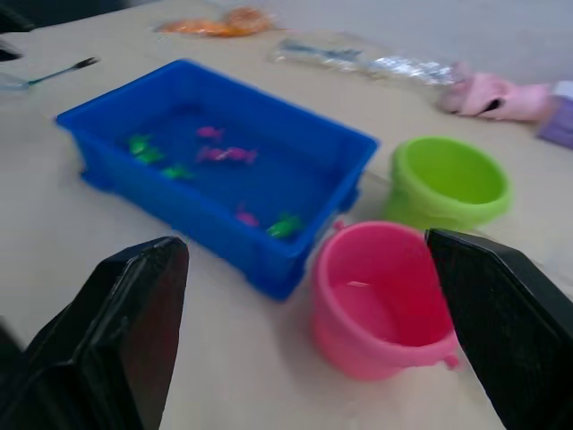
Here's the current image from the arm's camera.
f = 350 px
Query: Next, the distance between point 354,287 and point 491,308. Answer in centimetres.
Result: approx. 23 centimeters
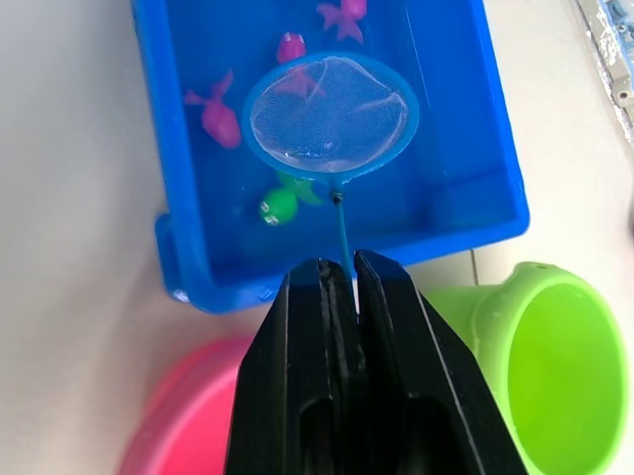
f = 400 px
Query: Next, the distance between point 363,170 and point 64,265. Answer in centimetres.
Result: approx. 14 centimeters
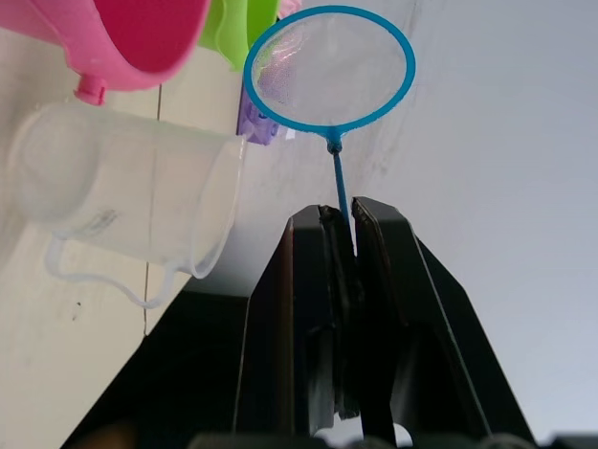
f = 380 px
Query: Next, the distance between point 364,212 and point 363,152. Answer in centimetres.
Result: approx. 66 centimeters
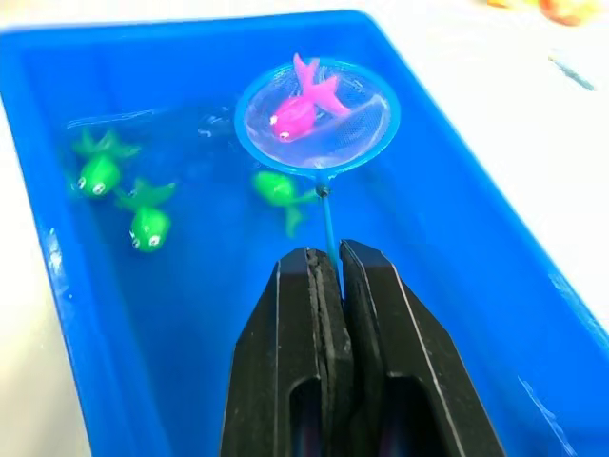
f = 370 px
Query: Next, the distance between point 462,166 and point 109,443. Answer in centimetres.
Result: approx. 18 centimeters
